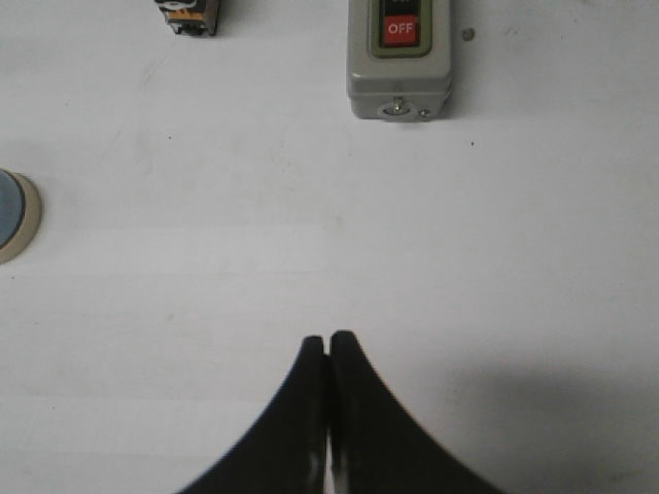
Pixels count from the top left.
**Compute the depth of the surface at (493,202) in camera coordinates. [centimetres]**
approx. 30.5 centimetres

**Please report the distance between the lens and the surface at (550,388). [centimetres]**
approx. 27.6 centimetres

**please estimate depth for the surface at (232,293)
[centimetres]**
approx. 30.5 centimetres

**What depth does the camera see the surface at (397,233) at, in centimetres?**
approx. 30.6 centimetres

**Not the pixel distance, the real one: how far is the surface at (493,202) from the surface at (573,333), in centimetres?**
approx. 8.6 centimetres

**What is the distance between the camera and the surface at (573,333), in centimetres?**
approx. 28.2 centimetres

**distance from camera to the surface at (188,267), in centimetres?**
approx. 31.0 centimetres

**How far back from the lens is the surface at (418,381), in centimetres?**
approx. 28.4 centimetres

